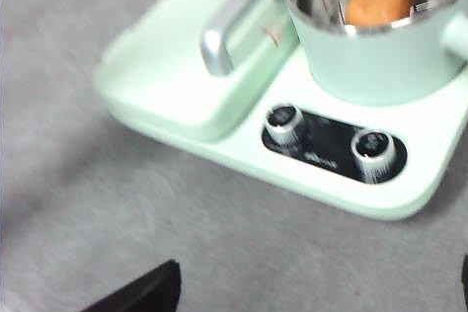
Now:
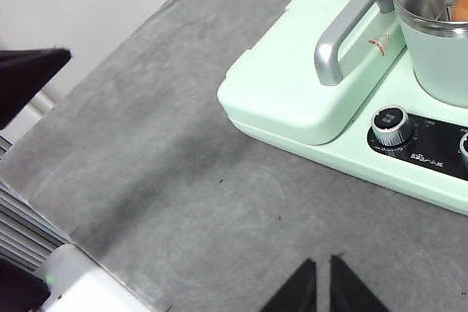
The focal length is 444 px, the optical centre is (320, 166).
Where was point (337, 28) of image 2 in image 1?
[224, 16]
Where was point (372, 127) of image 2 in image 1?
[266, 125]
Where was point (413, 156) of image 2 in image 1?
[307, 156]
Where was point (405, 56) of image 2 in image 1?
[299, 49]
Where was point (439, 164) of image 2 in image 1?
[333, 164]
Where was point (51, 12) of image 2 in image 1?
out of view
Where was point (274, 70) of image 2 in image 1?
[158, 59]
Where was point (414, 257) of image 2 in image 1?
[310, 258]
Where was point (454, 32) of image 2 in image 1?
[346, 31]
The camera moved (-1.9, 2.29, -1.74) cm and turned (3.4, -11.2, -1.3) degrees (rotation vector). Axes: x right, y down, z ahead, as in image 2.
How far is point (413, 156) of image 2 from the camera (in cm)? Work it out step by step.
In image 1: (307, 156)
Lens distortion: small
Without the rotation = (307, 156) rotated by (-3.4, 11.2, 1.3) degrees = (394, 183)
Shift in y = 183 - 156 = 27 px
Pixels from centre = 183 - 166 = 17 px
Depth = (focal length · move down - pixels from centre · move ahead) / shift = (444 · 2.29 - 17 · (-1.74)) / 27 = (1016.76 - (-29.58)) / 27 = 1046.34 / 27 = 38.8 cm
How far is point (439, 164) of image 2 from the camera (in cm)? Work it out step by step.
In image 1: (333, 164)
Lens distortion: small
Without the rotation = (333, 164) rotated by (-3.4, 11.2, 1.3) degrees = (421, 192)
Shift in y = 192 - 164 = 28 px
Pixels from centre = 192 - 166 = 26 px
Depth = (focal length · move down - pixels from centre · move ahead) / shift = (444 · 2.29 - 26 · (-1.74)) / 28 = (1016.76 - (-45.24)) / 28 = 1062 / 28 = 37.9 cm
